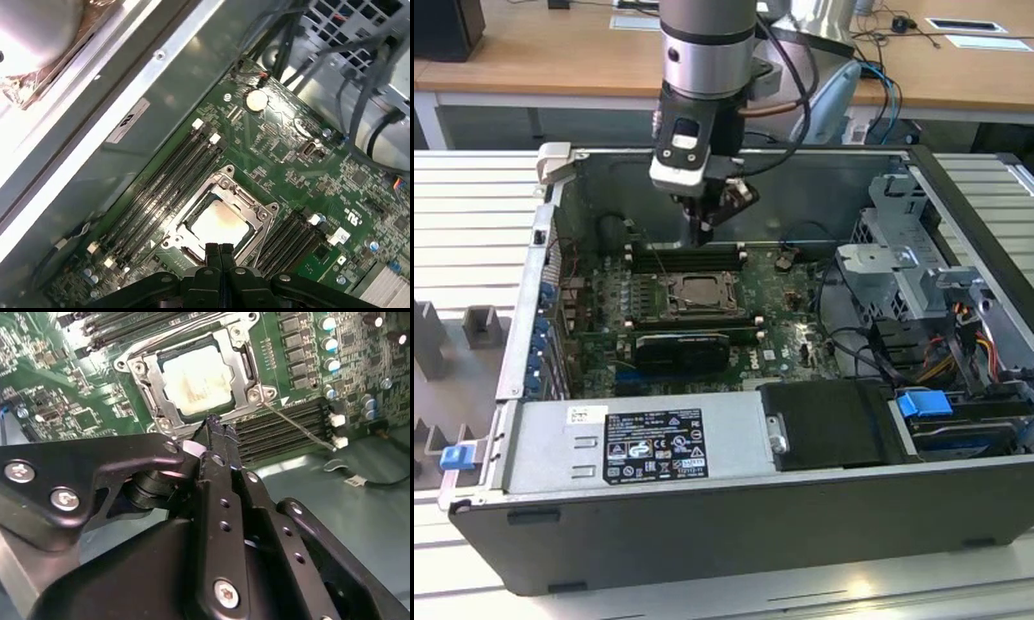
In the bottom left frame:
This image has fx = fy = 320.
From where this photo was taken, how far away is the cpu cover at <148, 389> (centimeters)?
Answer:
22.1 centimeters, roughly.
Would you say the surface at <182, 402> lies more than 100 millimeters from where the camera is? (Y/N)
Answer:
Y
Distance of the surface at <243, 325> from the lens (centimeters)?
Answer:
Looks like 20.2 centimeters.
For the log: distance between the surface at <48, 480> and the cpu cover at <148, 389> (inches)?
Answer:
Straight line: 6.4 inches.
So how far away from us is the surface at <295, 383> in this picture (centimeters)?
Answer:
It's about 22.2 centimeters away.
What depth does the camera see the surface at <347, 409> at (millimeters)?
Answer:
Roughly 242 millimeters from the viewpoint.
